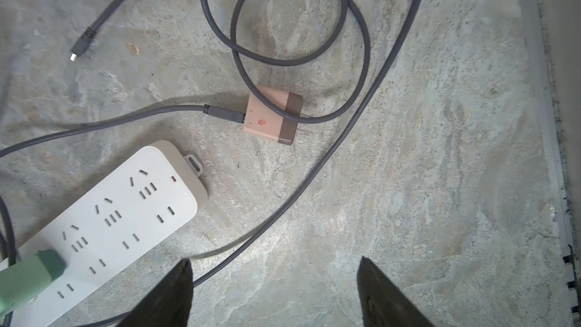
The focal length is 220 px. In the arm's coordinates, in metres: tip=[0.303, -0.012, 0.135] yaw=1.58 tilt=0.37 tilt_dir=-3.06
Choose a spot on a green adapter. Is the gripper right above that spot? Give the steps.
Green adapter: pixel (17, 284)
Going straight down, the gripper lands at: (276, 184)
Error right in the image ≈ -0.205 m
Error up in the image ≈ -0.060 m
Image right, in the arm's axes = (cos(yaw), sin(yaw)) = (cos(1.58), sin(1.58)) = (-0.009, 1.000)
Image up, in the arm's axes = (-sin(yaw), cos(yaw)) = (-1.000, -0.009)
Move = error right × image right + error up × image up = -0.205 × (-0.009, 1.000) + (-0.060) × (-1.000, -0.009) = (0.062, -0.204) m
Target = tip + move = (0.303, -0.012) + (0.062, -0.204) = (0.365, -0.216) m
Length of the move = √(0.062² + (-0.204)²) = 0.213 m
Lined up (within 0.02 m)? 0.213 ≥ 0.02, so no
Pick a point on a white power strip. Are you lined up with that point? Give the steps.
White power strip: pixel (151, 195)
Going straight down, the gripper lands at: (276, 184)
Error right in the image ≈ -0.110 m
Error up in the image ≈ -0.002 m
Image right, in the arm's axes = (cos(yaw), sin(yaw)) = (cos(1.58), sin(1.58)) = (-0.009, 1.000)
Image up, in the arm's axes = (-sin(yaw), cos(yaw)) = (-1.000, -0.009)
Move = error right × image right + error up × image up = -0.110 × (-0.009, 1.000) + (-0.002) × (-1.000, -0.009) = (0.003, -0.110) m
Target = tip + move = (0.303, -0.012) + (0.003, -0.110) = (0.306, -0.122) m
Length of the move = √(0.003² + (-0.110)²) = 0.110 m
Lined up (within 0.02 m)? 0.110 ≥ 0.02, so no
